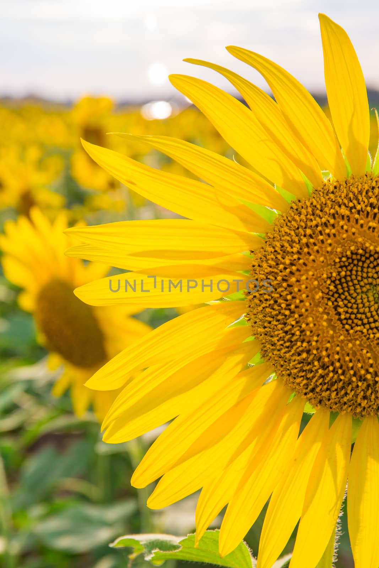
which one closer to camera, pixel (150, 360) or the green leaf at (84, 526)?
pixel (150, 360)
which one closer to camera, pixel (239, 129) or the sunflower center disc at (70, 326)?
pixel (239, 129)
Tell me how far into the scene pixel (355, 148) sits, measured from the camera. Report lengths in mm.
642mm
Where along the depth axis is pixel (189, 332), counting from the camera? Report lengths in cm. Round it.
65cm
